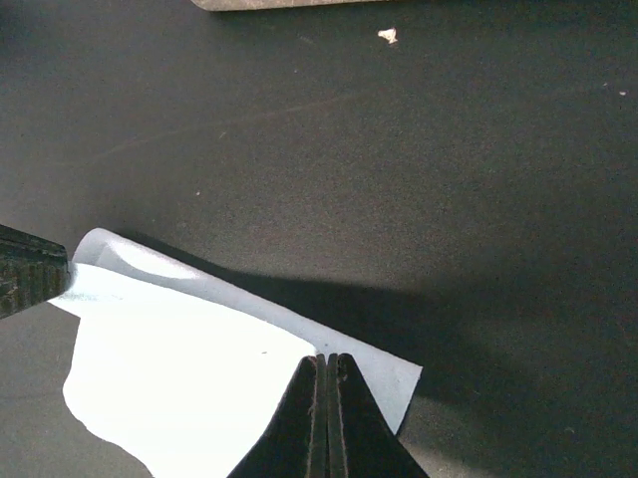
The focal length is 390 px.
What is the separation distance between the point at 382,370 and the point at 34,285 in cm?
11.6

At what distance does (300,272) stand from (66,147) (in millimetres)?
129

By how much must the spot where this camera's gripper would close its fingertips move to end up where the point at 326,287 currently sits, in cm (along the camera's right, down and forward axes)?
(0.1, -1.8, 3.2)

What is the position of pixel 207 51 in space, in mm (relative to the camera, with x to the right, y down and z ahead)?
(-41, -73, 150)

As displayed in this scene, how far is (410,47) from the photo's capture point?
122 mm

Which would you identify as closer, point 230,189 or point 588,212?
point 588,212

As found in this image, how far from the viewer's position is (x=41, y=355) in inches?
6.89

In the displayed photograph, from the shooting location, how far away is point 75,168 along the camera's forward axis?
17.3 cm

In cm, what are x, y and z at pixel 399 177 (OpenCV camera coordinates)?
(2.6, -1.9, 12.1)

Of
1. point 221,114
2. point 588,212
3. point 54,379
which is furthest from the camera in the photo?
point 54,379

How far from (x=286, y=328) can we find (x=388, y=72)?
0.287 feet

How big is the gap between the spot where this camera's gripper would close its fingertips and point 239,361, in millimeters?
43

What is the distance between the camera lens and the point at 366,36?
0.127m

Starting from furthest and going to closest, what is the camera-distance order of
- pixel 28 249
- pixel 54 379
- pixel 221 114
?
pixel 54 379 > pixel 221 114 > pixel 28 249

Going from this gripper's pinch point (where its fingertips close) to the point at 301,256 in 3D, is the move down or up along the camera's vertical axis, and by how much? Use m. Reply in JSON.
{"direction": "up", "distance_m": 0.028}

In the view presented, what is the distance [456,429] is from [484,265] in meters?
0.048

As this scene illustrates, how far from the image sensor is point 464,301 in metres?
0.112

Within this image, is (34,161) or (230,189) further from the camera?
(34,161)

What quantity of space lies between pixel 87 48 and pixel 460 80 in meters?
0.163

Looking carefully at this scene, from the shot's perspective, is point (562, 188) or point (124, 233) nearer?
point (562, 188)

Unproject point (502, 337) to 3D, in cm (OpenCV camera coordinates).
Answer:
(5.2, 2.7, 10.8)

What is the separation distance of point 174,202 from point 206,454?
0.093 metres

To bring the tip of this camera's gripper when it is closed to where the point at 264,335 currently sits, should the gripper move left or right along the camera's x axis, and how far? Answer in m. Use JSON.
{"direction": "left", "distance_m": 0.019}

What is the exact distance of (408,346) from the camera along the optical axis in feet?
0.384

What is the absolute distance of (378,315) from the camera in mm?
121

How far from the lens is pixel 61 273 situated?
0.134 m

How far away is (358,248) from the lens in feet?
0.408
